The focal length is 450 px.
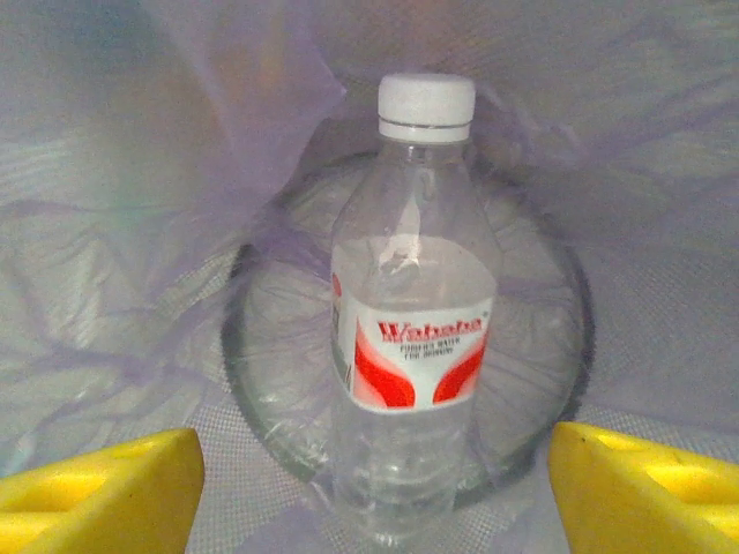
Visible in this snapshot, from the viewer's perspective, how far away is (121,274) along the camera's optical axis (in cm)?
28.8

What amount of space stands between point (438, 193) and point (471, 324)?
2.01 inches

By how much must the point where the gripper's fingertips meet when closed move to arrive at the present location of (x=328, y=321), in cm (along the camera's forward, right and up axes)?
(18.6, -2.7, 0.8)

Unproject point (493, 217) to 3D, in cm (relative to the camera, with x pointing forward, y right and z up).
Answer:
(26.7, 7.3, 3.6)

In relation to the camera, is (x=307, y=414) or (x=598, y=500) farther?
(x=307, y=414)

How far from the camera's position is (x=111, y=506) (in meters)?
0.064

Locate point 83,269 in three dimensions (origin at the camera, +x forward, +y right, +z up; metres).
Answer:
(0.290, -0.186, 0.005)

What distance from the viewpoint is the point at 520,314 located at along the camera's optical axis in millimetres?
269

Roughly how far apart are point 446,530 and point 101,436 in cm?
23.4

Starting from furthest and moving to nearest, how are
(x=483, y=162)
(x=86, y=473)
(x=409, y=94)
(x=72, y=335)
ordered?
1. (x=72, y=335)
2. (x=483, y=162)
3. (x=409, y=94)
4. (x=86, y=473)

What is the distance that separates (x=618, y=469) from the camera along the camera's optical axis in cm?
7.0

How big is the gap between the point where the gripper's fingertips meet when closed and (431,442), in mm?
111

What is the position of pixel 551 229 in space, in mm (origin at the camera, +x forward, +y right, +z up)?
(264, 106, 28)

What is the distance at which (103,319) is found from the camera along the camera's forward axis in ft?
0.955

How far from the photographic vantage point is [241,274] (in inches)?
11.08

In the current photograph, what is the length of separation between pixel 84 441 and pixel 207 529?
101 millimetres

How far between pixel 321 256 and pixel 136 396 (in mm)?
154

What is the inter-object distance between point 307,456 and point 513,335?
0.492ft

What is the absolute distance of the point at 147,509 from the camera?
0.073 meters

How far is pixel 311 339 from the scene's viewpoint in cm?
28.2

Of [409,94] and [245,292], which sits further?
[245,292]

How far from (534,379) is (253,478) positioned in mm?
188

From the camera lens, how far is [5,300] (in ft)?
0.970

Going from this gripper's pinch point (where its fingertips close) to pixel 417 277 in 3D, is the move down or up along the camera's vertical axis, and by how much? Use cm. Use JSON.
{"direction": "up", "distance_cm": 3.5}

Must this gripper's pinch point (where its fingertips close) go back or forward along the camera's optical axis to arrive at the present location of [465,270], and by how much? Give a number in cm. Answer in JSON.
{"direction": "forward", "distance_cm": 5.8}

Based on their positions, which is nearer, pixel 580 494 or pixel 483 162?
pixel 580 494

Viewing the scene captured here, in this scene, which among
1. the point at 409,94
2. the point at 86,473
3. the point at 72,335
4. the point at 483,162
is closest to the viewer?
the point at 86,473
